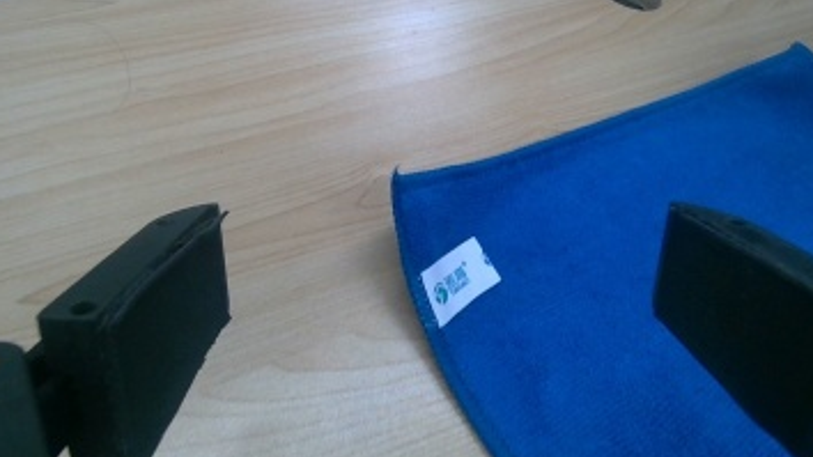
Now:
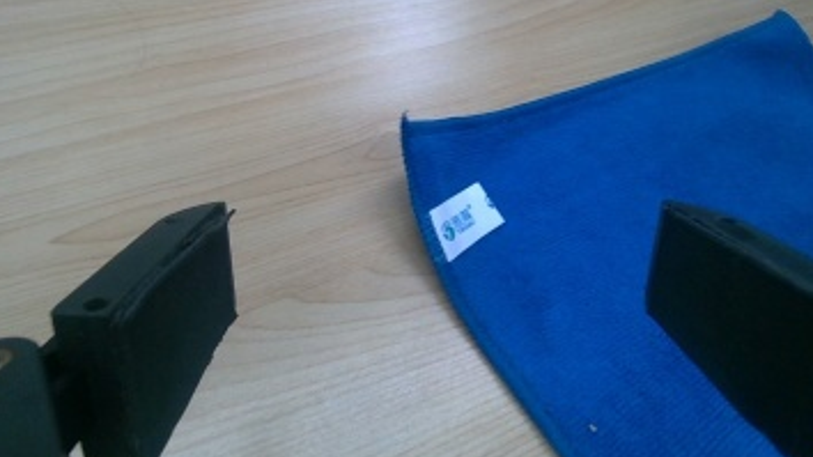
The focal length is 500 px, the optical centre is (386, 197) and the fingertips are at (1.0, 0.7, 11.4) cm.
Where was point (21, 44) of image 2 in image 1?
[1, 78]
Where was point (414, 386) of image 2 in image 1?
out of view
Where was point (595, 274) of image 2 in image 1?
[597, 339]
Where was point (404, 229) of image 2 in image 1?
[394, 287]
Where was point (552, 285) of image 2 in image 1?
[550, 352]
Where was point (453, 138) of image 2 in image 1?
[449, 189]
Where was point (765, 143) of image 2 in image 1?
[780, 187]
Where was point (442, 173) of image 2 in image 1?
[435, 230]
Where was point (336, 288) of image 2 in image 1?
[320, 354]
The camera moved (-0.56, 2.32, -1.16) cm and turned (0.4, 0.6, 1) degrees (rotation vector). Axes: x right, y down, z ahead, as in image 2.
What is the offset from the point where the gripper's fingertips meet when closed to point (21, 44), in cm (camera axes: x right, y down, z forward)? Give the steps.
Same point in image 1: (1, 78)
Lens distortion: small
With the camera's turn undone = (1, 78) rotated by (-0.4, -0.6, -1) degrees = (-9, 88)
Parallax in y = 88 - 44 = 44 px
Pixels from centre = 88 - 197 = -109 px
Depth = (focal length · move down - pixels from centre · move ahead) / parallax = (500 · 2.32 - (-109) · (-1.16)) / 44 = (1160 - 126.44) / 44 = 1033.56 / 44 = 23.5 cm
Right of the camera ≈ -17.4 cm
Down from the camera ≈ -7.2 cm
Offset = (right, down, depth) - fingertips = (-17.4, -7.2, 23.5) - (1.0, 0.7, 11.4) = (-18.4, -7.9, 12.1) cm
Between the fingers? no
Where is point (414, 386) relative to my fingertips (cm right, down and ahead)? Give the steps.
Same point in image 1: out of view, so can't triangulate
Estimated depth ≈ 16.8 cm
Right of the camera = (x - centre x) · depth / focal length = (414 - 386) · 16.8 / 500 = 0.9 cm
Down from the camera = (y - centre y) · depth / focal length = (386 - 197) · 16.8 / 500 = 6.4 cm
Offset = (right, down, depth) - fingertips = (0.9, 6.4, 16.8) - (1.0, 0.7, 11.4) = (-0.1, 5.7, 5.4) cm
Between the fingers? no
